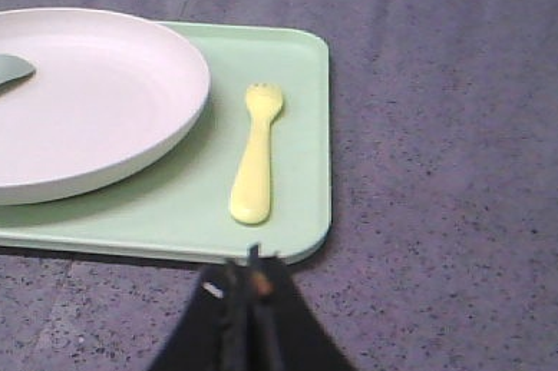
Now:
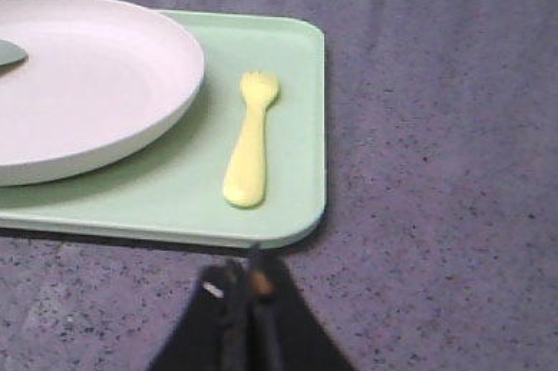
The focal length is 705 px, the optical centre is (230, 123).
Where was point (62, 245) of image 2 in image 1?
[72, 264]
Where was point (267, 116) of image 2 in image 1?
[272, 130]
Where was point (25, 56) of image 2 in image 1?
[32, 71]
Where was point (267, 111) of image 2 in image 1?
[272, 124]
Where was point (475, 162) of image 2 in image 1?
[478, 176]
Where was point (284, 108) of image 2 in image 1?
[289, 121]
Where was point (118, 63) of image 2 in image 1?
[124, 77]
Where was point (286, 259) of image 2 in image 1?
[292, 278]
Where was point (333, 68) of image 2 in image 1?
[337, 79]
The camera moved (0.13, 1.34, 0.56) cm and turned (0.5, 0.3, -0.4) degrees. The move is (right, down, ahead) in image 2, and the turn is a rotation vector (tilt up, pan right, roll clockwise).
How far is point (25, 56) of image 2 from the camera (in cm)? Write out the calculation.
Same point in image 1: (32, 71)
Lens distortion: small
Corrected for the turn = (32, 71) rotated by (-0.5, -0.3, 0.4) degrees = (28, 76)
Shift in y = 76 − 56 = 20 px
Pixels from centre = 76 − 123 = -47 px
Depth = (focal length × move down − pixels from centre × move ahead) ÷ shift = (705 × 1.34 − (-47) × 0.56) ÷ 20 = (944.7 − (-26.32)) ÷ 20 = 971.02 ÷ 20 = 48.6 cm
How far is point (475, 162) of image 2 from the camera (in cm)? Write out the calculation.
Same point in image 1: (478, 176)
Lens distortion: small
Corrected for the turn = (478, 176) rotated by (-0.5, -0.3, 0.4) degrees = (474, 184)
Shift in y = 184 − 162 = 22 px
Pixels from centre = 184 − 123 = 61 px
Depth = (focal length × move down − pixels from centre × move ahead) ÷ shift = (705 × 1.34 − 61 × 0.56) ÷ 22 = (944.7 − 34.16) ÷ 22 = 910.54 ÷ 22 = 41.4 cm
